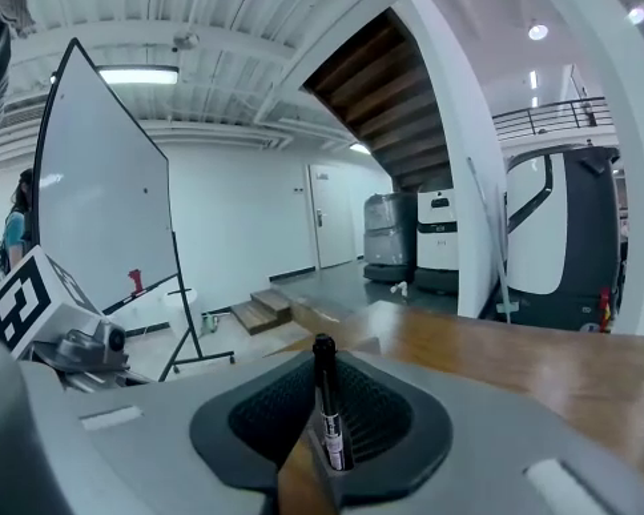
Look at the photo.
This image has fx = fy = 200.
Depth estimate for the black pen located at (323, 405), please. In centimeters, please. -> 10.4 cm
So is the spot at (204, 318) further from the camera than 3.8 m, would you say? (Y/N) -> N
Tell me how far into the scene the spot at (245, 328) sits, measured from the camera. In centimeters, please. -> 209.4 cm
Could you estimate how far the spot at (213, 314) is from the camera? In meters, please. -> 2.579 m
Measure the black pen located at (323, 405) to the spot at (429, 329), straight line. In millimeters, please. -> 422 mm
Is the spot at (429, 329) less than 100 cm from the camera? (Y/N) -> Y
